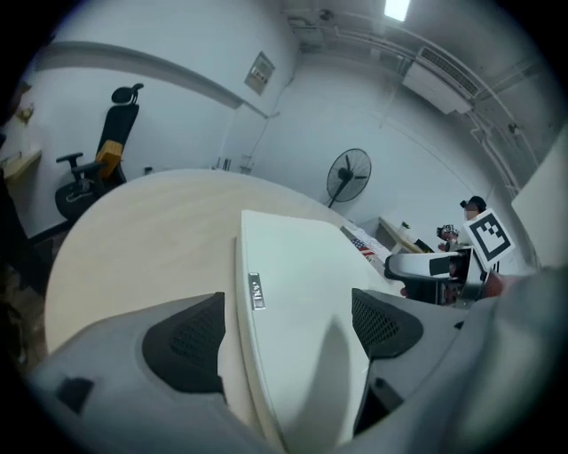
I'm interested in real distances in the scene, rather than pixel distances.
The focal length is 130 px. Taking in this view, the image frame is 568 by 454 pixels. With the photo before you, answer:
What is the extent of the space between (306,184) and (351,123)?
1236mm

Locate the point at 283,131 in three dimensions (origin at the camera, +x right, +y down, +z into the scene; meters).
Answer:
(-0.042, -1.641, 2.027)

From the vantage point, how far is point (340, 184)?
1.777 meters

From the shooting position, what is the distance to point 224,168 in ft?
5.896

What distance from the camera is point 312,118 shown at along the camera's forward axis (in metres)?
1.803

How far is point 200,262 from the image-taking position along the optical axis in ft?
0.594

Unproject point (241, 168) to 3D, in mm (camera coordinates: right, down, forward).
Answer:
(-803, -1073, 2266)

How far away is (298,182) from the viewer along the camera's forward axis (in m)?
2.277

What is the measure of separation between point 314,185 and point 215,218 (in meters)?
2.142

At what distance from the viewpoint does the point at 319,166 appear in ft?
6.782

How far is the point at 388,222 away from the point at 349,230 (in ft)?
6.776

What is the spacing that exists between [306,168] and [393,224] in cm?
178.5

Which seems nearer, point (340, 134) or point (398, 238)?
point (398, 238)

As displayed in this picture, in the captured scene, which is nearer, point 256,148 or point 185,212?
point 185,212

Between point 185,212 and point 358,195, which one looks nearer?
point 185,212

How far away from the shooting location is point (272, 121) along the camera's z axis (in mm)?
2008

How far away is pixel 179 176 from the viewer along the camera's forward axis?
0.387 m
